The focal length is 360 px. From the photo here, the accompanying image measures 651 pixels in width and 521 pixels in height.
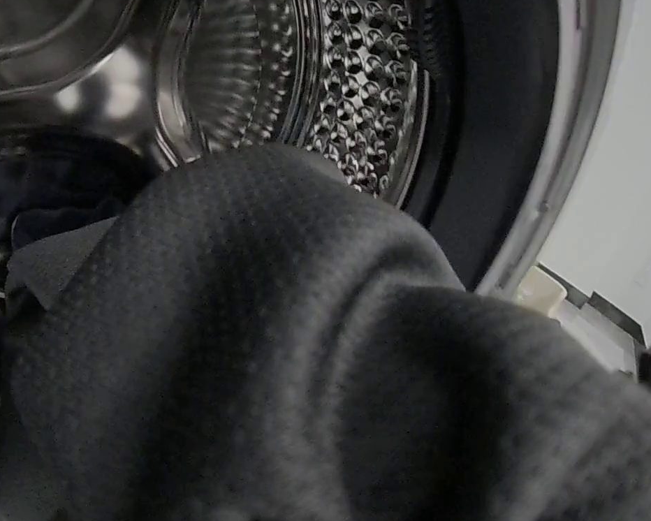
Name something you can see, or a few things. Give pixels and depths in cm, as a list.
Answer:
- steel drum (98, 11): 20.2 cm

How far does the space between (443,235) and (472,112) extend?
0.074 meters

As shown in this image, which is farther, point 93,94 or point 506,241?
point 93,94

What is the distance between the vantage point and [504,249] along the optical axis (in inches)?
7.94

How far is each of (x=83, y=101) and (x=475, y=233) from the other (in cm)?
31.2

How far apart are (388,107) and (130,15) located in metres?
0.259

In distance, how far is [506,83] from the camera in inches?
5.89

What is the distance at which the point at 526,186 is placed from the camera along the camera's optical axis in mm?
176

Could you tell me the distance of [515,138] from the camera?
0.166 meters

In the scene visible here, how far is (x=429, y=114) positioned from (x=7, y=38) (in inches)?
12.47

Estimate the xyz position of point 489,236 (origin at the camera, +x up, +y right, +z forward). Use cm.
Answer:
(1.0, 9.0, 20.1)

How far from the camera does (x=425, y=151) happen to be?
22.2cm

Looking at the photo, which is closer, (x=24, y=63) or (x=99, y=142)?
(x=24, y=63)

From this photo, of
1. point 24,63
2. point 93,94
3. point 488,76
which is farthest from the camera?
point 93,94

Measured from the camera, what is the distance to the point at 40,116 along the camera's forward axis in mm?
225

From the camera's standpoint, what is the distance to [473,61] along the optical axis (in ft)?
0.502

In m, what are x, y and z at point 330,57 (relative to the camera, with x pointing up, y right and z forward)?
(0.215, 0.016, 0.357)

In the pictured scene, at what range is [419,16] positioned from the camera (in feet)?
0.478
